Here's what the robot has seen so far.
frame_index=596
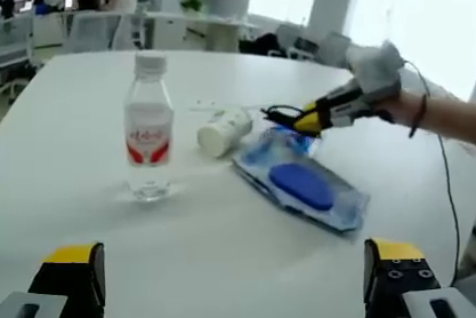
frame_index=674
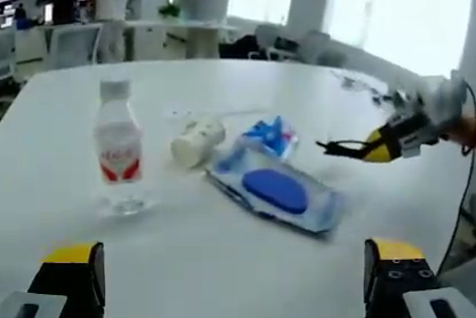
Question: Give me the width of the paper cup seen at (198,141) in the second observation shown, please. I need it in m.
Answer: Around 0.059 metres across.

